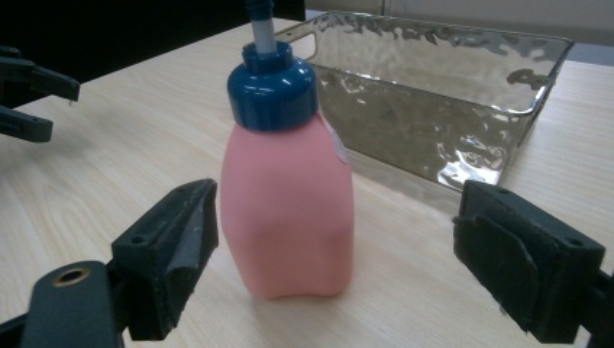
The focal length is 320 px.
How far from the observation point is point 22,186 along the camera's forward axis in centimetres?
29.9

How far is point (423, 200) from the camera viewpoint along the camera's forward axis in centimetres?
24.3

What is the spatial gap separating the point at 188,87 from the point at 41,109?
0.651 feet

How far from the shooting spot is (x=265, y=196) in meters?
0.138

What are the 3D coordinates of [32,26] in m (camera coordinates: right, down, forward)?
(-0.610, -0.330, 0.698)

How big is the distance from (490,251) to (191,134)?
323mm

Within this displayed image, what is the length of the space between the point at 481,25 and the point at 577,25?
0.331 meters

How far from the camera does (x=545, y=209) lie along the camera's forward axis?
230 mm

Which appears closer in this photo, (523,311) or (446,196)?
(523,311)

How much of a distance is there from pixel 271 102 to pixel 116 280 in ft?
0.264

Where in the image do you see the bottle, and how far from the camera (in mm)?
(284,145), 132 mm

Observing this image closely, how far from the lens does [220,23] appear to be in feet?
3.967

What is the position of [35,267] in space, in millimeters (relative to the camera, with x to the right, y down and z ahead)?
(-196, 67, 226)

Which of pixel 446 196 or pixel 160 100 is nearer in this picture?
pixel 446 196

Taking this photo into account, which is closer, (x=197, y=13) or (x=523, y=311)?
(x=523, y=311)

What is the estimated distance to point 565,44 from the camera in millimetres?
266

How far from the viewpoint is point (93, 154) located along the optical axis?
33.2cm

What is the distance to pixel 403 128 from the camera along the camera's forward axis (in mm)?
244

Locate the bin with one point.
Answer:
(435,87)
